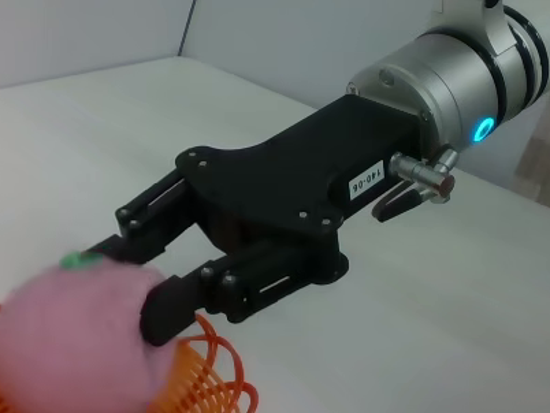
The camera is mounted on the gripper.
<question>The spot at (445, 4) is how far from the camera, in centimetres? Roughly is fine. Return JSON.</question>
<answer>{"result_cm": 35}</answer>
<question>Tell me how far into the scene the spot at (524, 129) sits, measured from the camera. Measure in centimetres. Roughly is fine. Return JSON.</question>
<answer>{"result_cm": 91}</answer>
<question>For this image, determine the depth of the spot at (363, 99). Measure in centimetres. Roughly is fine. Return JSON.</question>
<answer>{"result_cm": 34}</answer>
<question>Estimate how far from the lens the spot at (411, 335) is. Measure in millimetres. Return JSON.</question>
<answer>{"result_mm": 539}</answer>
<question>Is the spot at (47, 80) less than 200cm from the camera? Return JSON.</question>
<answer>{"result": true}</answer>
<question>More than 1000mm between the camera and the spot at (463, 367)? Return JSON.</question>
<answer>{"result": false}</answer>
